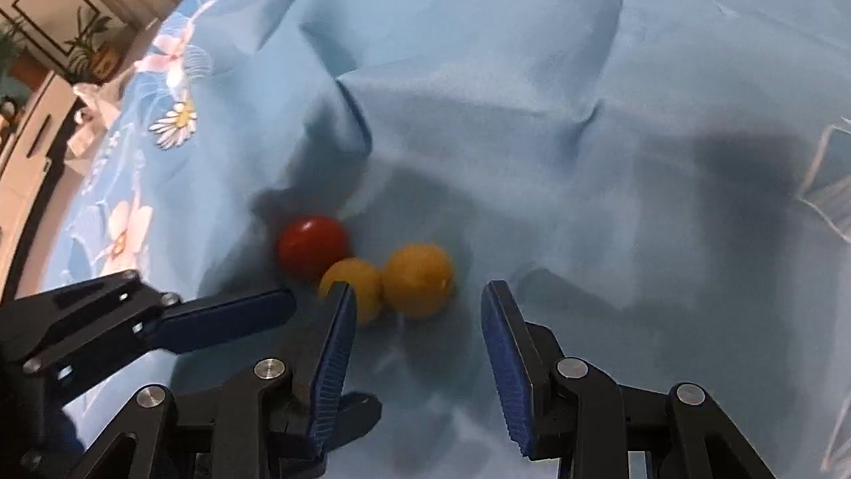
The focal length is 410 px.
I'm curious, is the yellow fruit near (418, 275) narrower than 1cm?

No.

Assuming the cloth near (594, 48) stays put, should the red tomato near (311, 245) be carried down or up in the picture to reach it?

Up.

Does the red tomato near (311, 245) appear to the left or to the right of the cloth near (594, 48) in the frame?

Left.

